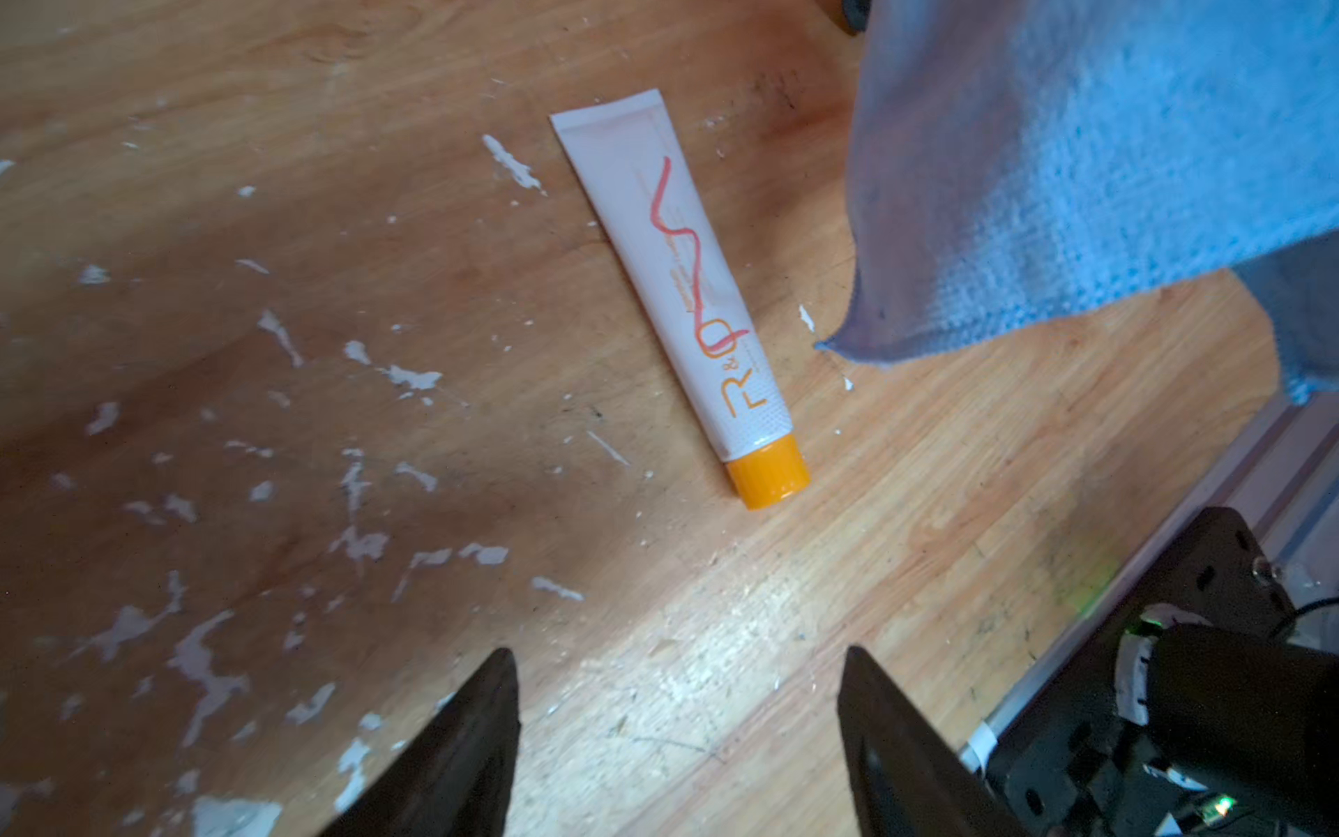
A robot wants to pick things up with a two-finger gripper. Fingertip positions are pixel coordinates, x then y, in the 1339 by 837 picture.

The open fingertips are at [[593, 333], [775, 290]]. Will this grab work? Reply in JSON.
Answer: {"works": true}

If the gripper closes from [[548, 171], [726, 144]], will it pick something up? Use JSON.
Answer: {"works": false, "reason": "slips"}

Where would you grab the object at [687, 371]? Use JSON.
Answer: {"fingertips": [[611, 311], [748, 273]]}

